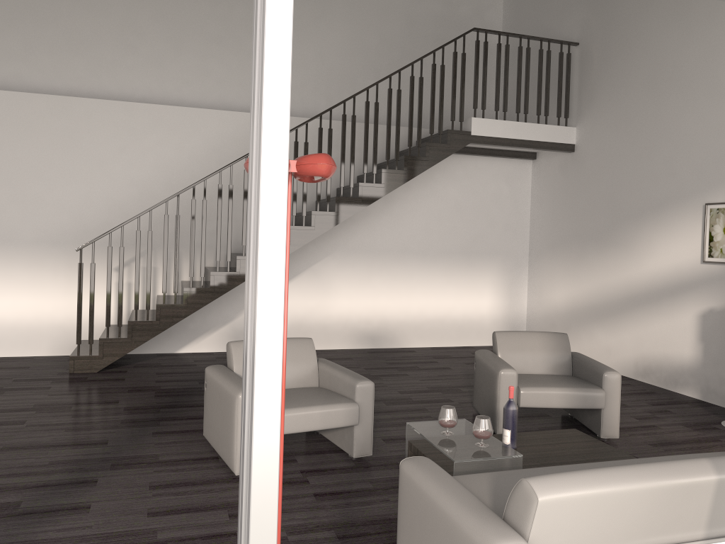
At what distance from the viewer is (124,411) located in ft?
16.8

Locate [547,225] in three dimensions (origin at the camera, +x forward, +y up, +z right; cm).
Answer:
(869, 31, 256)

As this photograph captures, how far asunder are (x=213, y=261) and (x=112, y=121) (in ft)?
6.63

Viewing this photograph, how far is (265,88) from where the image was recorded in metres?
1.22

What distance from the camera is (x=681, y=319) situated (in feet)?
21.0

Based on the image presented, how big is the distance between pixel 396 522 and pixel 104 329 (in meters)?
4.90

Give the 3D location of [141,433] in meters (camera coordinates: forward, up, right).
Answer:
(4.59, -1.35, -1.62)

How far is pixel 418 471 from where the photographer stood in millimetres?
2558

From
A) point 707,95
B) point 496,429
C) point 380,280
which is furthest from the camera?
point 380,280

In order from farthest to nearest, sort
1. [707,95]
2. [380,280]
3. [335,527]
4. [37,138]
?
[380,280] → [37,138] → [707,95] → [335,527]

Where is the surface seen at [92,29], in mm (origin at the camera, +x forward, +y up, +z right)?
(8217, 2858, -3537)

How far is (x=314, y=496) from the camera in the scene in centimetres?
356

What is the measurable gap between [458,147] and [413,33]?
2830 millimetres

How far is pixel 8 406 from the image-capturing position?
16.9 ft

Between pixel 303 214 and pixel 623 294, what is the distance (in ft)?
12.4

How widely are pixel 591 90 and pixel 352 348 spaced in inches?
177

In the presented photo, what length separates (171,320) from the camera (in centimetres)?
669

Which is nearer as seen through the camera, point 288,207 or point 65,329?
point 288,207

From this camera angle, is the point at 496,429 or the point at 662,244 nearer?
the point at 496,429

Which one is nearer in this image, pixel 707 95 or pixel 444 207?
pixel 707 95

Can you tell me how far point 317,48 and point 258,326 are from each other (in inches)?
334

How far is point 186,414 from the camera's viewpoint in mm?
5106

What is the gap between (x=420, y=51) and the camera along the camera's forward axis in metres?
9.60
